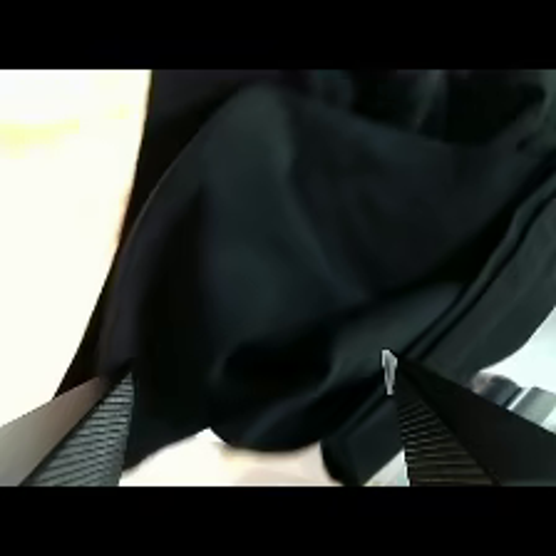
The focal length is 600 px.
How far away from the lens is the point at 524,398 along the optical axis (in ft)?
1.760

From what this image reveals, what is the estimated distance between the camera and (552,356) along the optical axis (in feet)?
1.788

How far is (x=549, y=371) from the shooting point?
21.68 inches
